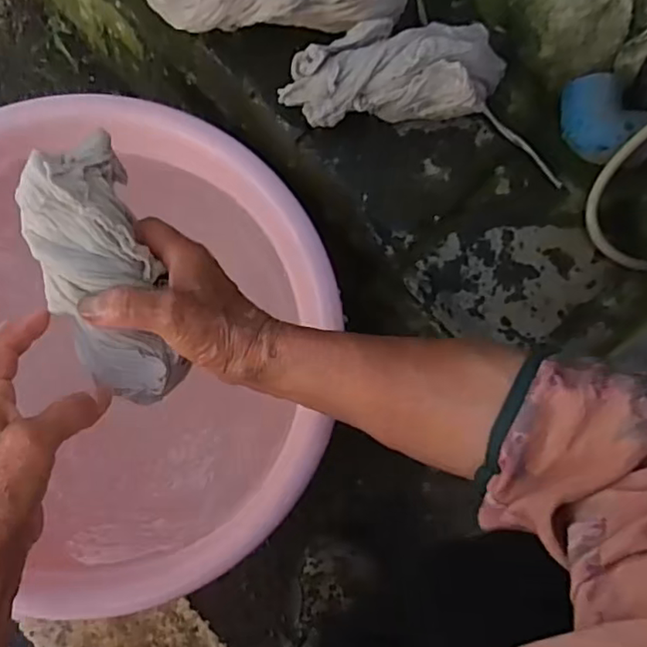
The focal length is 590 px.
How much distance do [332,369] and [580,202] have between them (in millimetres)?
272

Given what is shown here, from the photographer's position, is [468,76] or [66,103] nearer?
[468,76]

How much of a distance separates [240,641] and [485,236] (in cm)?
45.2

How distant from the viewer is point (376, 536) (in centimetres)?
64.1

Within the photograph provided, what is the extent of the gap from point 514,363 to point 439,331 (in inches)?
8.42

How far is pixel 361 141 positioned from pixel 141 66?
0.907 feet

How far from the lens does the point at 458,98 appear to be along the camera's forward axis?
18.15 inches

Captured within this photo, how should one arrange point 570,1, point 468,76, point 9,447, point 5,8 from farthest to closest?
point 5,8, point 570,1, point 468,76, point 9,447

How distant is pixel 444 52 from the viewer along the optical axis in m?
0.46

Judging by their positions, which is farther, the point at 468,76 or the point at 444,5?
the point at 444,5

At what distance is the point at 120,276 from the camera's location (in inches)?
13.51

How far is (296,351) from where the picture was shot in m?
0.35

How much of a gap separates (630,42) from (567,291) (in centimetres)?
19.0

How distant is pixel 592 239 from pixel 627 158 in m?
0.06

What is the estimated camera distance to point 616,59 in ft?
1.73

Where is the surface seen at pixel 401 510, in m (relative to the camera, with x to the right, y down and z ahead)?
(0.076, 0.206, 0.654)

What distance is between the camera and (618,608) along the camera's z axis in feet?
0.75

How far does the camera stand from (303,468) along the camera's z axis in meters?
0.48

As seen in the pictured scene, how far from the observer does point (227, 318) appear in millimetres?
347

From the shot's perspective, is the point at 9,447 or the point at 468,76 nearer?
the point at 9,447

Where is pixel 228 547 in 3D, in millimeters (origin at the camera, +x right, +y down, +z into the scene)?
(-82, 188, 471)

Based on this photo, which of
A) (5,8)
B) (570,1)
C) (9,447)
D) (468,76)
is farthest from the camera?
(5,8)

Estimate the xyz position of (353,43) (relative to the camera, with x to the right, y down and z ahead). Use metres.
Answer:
(0.013, -0.200, 0.469)
